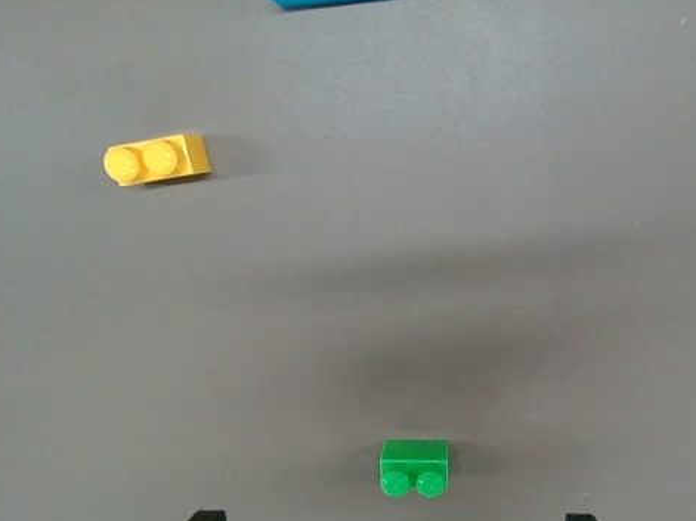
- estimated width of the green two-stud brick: 2.4 inches
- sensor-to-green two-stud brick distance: 20.4 inches
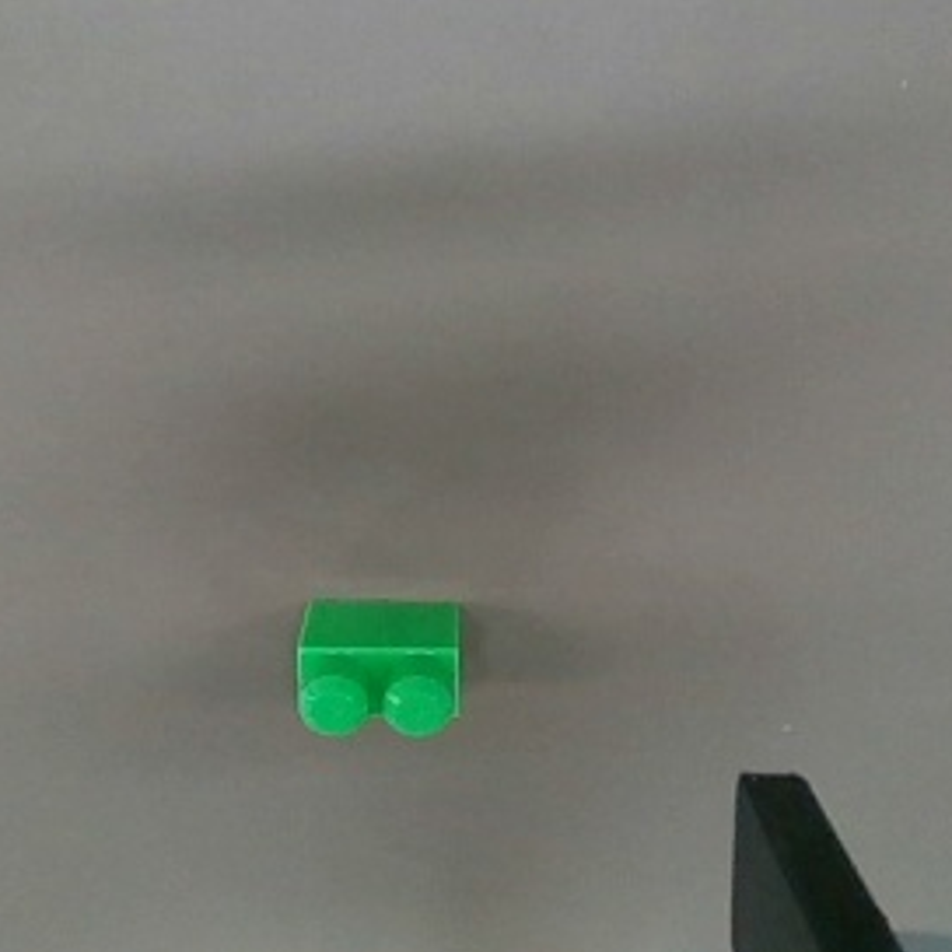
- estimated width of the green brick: 2.4 inches
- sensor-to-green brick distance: 20.3 inches
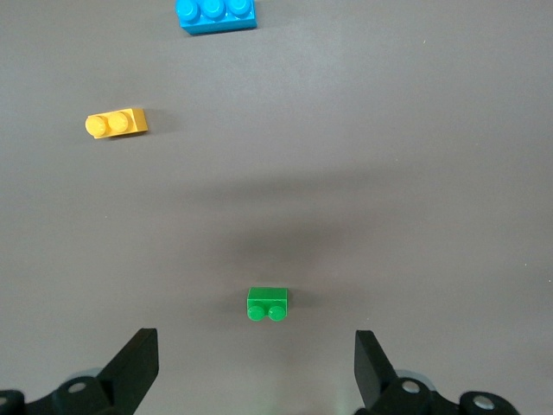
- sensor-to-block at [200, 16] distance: 16.0 inches
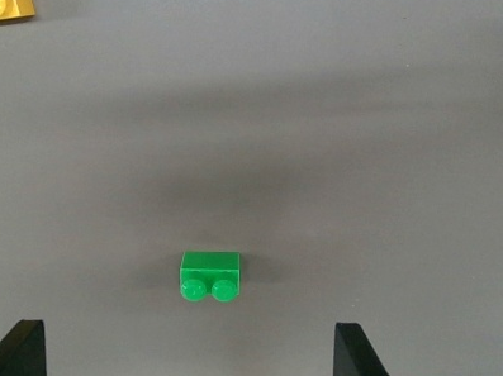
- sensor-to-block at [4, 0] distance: 17.2 inches
